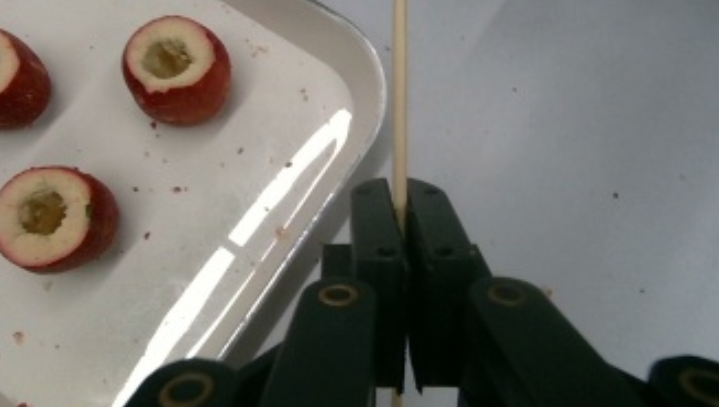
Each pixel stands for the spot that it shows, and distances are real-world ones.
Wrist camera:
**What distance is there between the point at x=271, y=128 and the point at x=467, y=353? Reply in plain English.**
Estimated: 10.1 cm.

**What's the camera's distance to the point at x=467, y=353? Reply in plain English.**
It's 7.3 cm away.

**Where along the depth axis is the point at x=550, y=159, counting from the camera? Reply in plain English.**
I'd estimate 15.7 cm.

